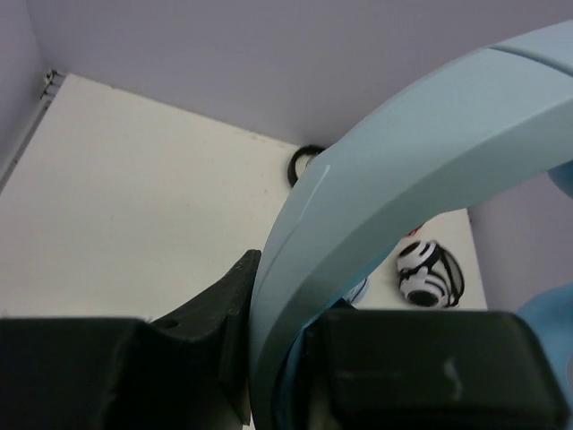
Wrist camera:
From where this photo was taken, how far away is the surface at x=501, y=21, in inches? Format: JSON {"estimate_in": 23.4}
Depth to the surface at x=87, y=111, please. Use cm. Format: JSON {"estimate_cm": 71.2}
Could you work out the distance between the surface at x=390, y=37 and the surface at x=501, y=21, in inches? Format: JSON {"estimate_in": 7.3}
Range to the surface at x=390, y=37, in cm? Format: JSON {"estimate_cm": 62.9}
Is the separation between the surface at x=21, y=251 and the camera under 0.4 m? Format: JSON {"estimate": false}
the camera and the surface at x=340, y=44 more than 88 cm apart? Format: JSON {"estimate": false}
